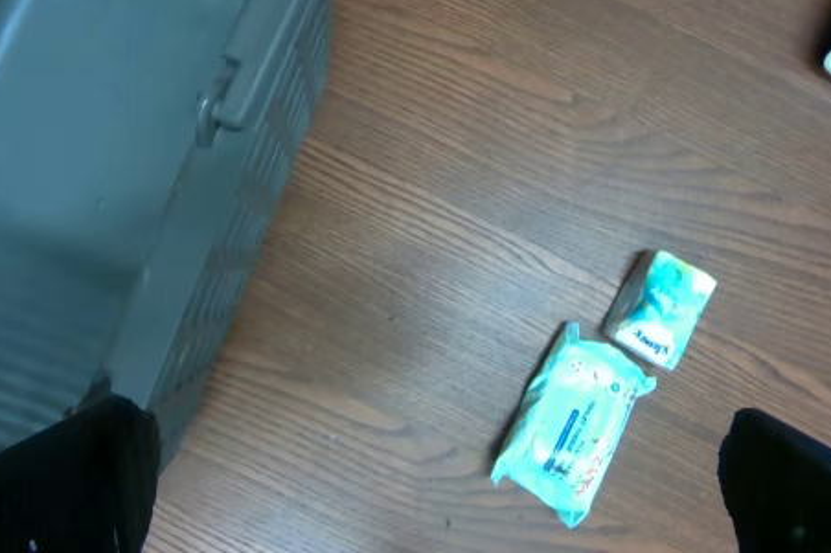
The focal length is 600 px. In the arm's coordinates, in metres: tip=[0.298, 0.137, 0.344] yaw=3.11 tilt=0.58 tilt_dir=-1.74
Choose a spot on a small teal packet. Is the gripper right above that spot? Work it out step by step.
Small teal packet: at (589, 384)
Where the gripper would land: (391, 325)
Offset right in the image ≈ 0.141 m
Offset up in the image ≈ -0.041 m
Image right, in the arm's axes = (cos(yaw), sin(yaw)) = (cos(3.11), sin(3.11)) = (-1.000, 0.032)
Image up, in the arm's axes = (-sin(yaw), cos(yaw)) = (-0.032, -1.000)
Move = offset right × image right + offset up × image up = 0.141 × (-1.000, 0.032) + (-0.041) × (-0.032, -1.000) = (-0.140, 0.046) m
Goal = tip + move = (0.298, 0.137) + (-0.140, 0.046) = (0.158, 0.183) m
Distance to move = √((-0.140)² + 0.046²) = 0.147 m
Lined up (within 0.02 m)? 0.147 ≥ 0.02, so no
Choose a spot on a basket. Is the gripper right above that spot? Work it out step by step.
Basket: at (87, 28)
Where the gripper would land: (391, 325)
Offset right in the image ≈ -0.221 m
Offset up in the image ≈ 0.210 m
Image right, in the arm's axes = (cos(yaw), sin(yaw)) = (cos(3.11), sin(3.11)) = (-1.000, 0.032)
Image up, in the arm's axes = (-sin(yaw), cos(yaw)) = (-0.032, -1.000)
Move = offset right × image right + offset up × image up = -0.221 × (-1.000, 0.032) + 0.210 × (-0.032, -1.000) = (0.214, -0.217) m
Goal = tip + move = (0.298, 0.137) + (0.214, -0.217) = (0.512, -0.080) m
Distance to move = √(0.214² + (-0.217)²) = 0.305 m
Lined up (within 0.02 m)? 0.305 ≥ 0.02, so no
